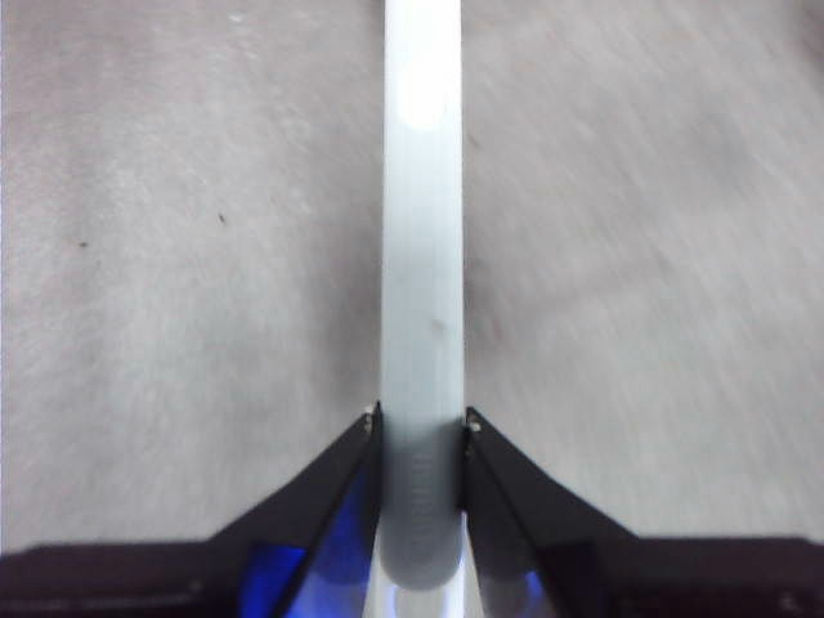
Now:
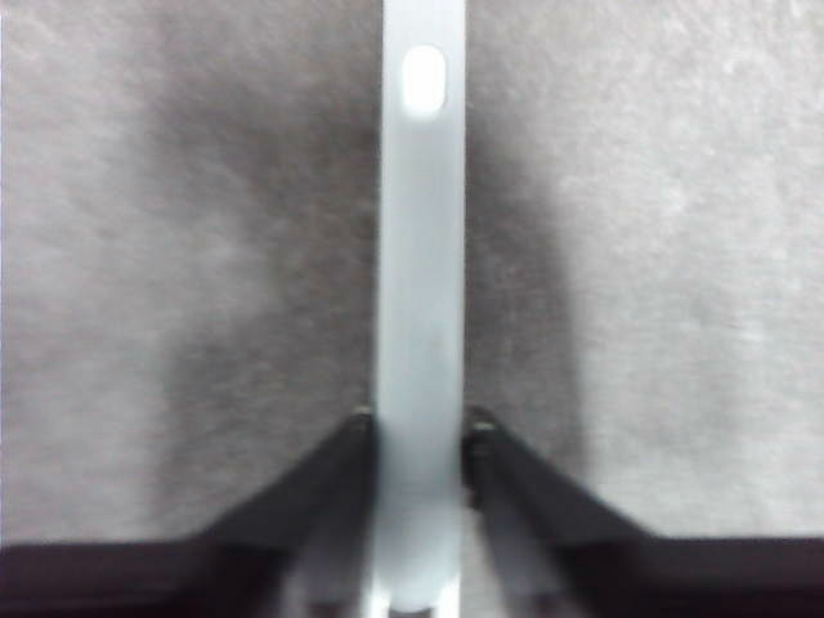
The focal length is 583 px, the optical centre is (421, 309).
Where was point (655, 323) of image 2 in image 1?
[587, 179]
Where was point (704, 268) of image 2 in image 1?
[605, 151]
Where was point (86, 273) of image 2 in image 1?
[344, 207]
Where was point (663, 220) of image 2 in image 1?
[580, 136]
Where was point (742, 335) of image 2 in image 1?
[630, 175]
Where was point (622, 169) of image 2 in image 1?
[555, 119]
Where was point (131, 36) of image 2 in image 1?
[338, 119]
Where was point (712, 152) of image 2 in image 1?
[597, 102]
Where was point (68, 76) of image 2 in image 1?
[318, 139]
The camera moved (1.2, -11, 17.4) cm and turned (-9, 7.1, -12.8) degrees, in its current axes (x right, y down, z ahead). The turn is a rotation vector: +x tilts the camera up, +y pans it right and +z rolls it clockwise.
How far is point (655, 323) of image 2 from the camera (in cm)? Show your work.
Same point in image 1: (587, 179)
Lens distortion: small
With the camera's turn undone = (587, 179) rotated by (9, -7.1, 12.8) degrees = (552, 118)
Disparity in y = 118 - 323 = -205 px
Pixels from centre = 118 - 309 = -191 px
Depth = (focal length · move down - pixels from centre · move ahead) / disparity = (583 · (-11) - (-191) · 17.4) / (-205) = (-6413 - (-3323.4)) / (-205) = -3089.6 / (-205) = 15.1 cm
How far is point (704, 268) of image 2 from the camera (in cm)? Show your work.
Same point in image 1: (605, 151)
Lens distortion: small
With the camera's turn undone = (605, 151) rotated by (9, -7.1, 12.8) degrees = (577, 94)
Disparity in y = 94 - 268 = -174 px
Pixels from centre = 94 - 309 = -215 px
Depth = (focal length · move down - pixels from centre · move ahead) / disparity = (583 · (-11) - (-215) · 17.4) / (-174) = (-6413 - (-3741)) / (-174) = -2672 / (-174) = 15.4 cm
